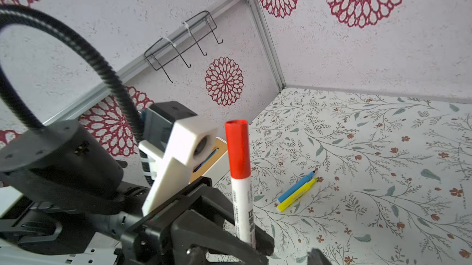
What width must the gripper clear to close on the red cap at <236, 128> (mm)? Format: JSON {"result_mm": 14}
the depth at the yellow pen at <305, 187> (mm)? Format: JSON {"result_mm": 445}
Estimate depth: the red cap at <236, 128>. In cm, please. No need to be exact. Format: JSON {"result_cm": 12}
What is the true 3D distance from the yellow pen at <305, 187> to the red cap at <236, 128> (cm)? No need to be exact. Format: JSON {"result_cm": 37}
